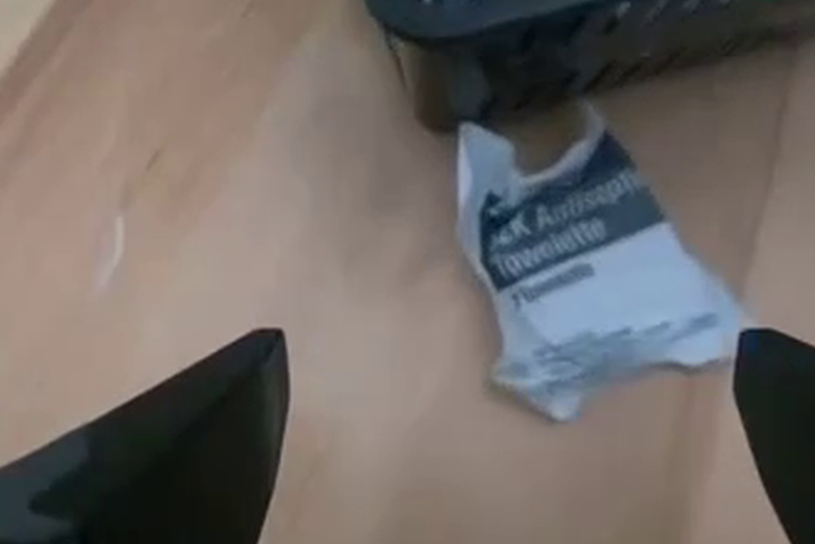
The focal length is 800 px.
Only counting the approach direction, the white-and-blue sachet at pixel [592, 262] is forward of the fingertip plane by 28 millimetres.
The side offset from the fingertips to the white-and-blue sachet at pixel [592, 262] works out to 14 millimetres right.
